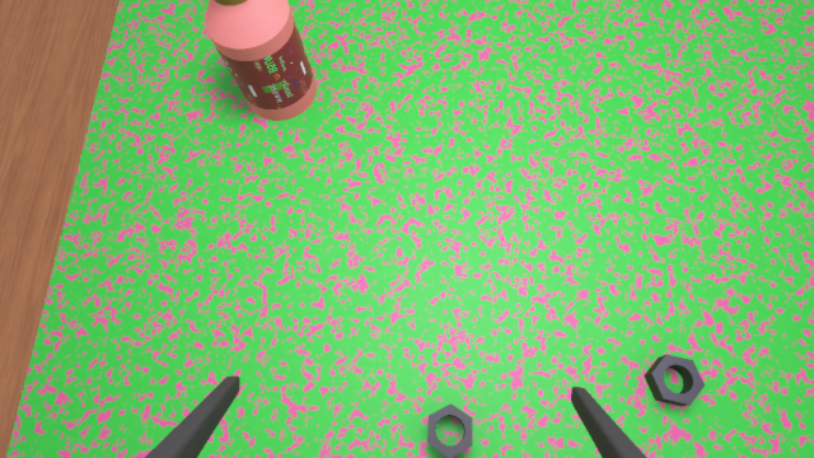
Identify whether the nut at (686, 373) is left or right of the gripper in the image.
right
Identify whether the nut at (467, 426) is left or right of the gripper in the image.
right
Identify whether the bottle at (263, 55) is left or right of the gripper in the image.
left
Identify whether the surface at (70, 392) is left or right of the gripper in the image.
left
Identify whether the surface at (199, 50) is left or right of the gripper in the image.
left
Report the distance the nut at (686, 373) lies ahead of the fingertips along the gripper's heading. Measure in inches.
approx. 6.8 in
